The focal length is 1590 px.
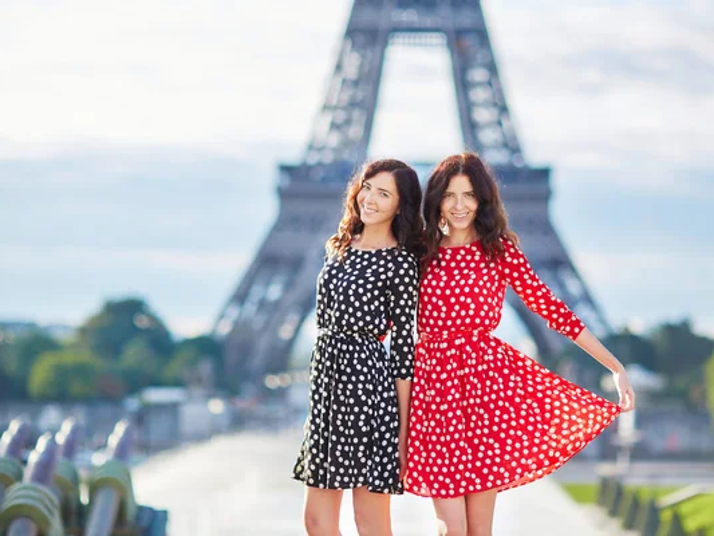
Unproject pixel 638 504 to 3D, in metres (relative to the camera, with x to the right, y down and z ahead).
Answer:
(3.34, 2.81, 18.85)

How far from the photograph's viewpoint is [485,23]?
42039 millimetres

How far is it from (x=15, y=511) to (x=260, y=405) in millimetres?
38372

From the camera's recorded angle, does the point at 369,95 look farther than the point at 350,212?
Yes

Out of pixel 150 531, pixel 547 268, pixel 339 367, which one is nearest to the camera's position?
pixel 339 367

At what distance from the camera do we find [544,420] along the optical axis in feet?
19.1

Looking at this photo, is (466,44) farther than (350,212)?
Yes

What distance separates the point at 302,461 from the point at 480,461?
0.64 m

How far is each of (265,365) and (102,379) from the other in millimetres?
5908

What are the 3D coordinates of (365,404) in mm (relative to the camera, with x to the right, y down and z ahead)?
(28, 475, 5555)

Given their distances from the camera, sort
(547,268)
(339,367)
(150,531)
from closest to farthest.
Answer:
(339,367)
(150,531)
(547,268)

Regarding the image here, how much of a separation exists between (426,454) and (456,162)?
108 centimetres

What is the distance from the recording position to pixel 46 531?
589 centimetres

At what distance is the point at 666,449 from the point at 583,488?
39.2 feet

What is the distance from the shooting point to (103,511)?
6.71 meters

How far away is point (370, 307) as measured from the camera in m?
5.69

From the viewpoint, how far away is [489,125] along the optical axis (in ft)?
137

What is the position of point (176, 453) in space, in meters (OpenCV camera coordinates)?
(-3.29, 3.38, 28.96)

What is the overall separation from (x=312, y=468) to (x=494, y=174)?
4.45 feet

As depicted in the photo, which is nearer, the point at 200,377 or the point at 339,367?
the point at 339,367

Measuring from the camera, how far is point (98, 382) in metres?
45.5

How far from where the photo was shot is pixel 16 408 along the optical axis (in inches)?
1593

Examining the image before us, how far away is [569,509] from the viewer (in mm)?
17733
